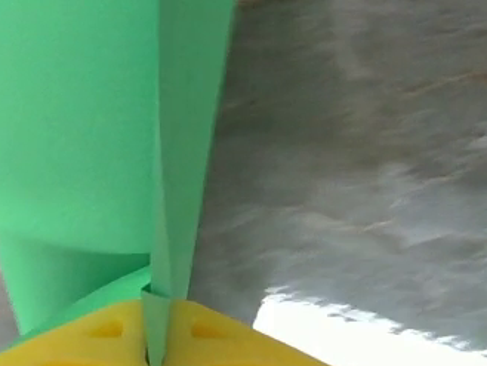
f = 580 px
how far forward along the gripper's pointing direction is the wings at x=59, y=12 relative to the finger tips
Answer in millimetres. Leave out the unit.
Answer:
63
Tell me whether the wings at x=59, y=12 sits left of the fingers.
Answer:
yes
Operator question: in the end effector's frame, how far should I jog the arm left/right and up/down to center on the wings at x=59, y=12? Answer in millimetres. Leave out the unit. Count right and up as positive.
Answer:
(-24, 34)
